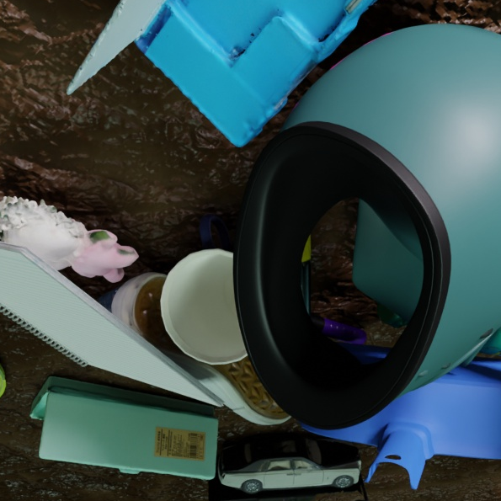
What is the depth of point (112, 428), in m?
0.765
